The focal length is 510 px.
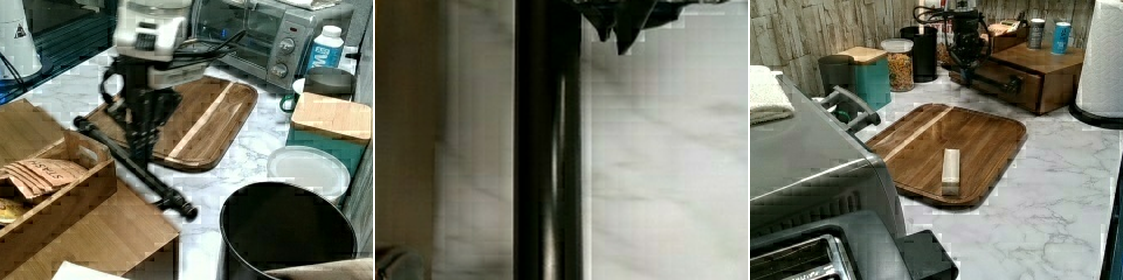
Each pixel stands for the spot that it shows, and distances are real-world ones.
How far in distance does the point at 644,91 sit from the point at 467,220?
0.334ft

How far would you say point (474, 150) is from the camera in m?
0.236

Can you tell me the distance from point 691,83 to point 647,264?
8.5cm

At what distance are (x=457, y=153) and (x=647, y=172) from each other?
8.8cm

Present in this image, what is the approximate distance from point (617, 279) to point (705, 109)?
0.286 ft

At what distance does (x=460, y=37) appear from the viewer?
0.241m

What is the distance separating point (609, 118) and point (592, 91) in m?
0.016

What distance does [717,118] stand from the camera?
244mm

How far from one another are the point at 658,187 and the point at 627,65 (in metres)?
0.058

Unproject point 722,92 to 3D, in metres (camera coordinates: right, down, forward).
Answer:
(0.074, -0.022, 0.246)

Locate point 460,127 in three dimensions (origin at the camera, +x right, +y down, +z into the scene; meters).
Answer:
(-0.047, -0.006, 0.237)

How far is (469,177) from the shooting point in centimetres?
23.4

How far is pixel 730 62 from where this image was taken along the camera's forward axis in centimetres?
24.8

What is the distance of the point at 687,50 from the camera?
0.813 ft

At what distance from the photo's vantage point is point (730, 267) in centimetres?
23.6

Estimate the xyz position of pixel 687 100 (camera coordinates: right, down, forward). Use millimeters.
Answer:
(58, -18, 245)

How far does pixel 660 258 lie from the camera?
0.771 ft

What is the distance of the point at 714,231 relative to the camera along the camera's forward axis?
9.36 inches
